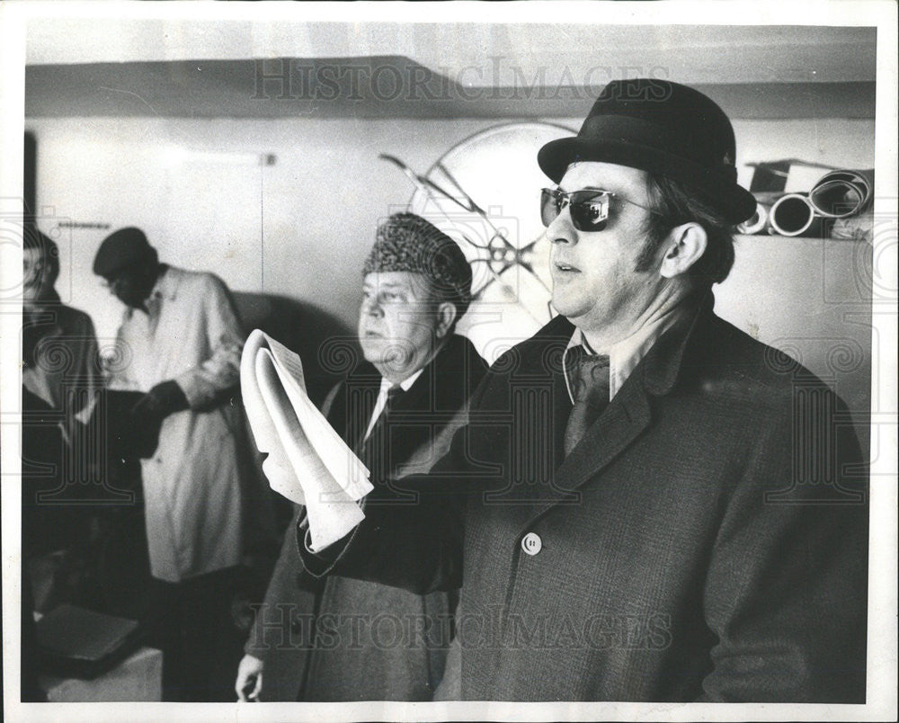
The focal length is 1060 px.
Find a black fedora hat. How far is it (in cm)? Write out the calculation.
Pixel: (659, 141)
Edge pixels: (583, 121), (754, 199)
Span in pixels = √((754 − 583)² + (199 − 121)²) = 188 px
True span ≈ 22.9 cm
Distance from the camera = focal length × true span / span in pixels = 1060 × 22.9 / 188 = 129.1 cm
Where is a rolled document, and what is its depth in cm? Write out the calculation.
Pixel: (299, 442)
Edge pixels: (249, 336), (344, 534)
Span in pixels = √((344 − 249)² + (534 − 336)²) = 220 px
True span ≈ 27.1 cm
Distance from the camera = focal length × true span / span in pixels = 1060 × 27.1 / 220 = 130.6 cm
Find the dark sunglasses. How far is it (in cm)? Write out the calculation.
Pixel: (581, 207)
Edge pixels: (540, 205), (654, 211)
Span in pixels = √((654 − 540)² + (211 − 205)²) = 114 px
True span ≈ 13.9 cm
Distance from the camera = focal length × true span / span in pixels = 1060 × 13.9 / 114 = 129.2 cm
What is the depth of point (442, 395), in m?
1.311
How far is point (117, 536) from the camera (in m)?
1.328
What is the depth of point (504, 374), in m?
1.312
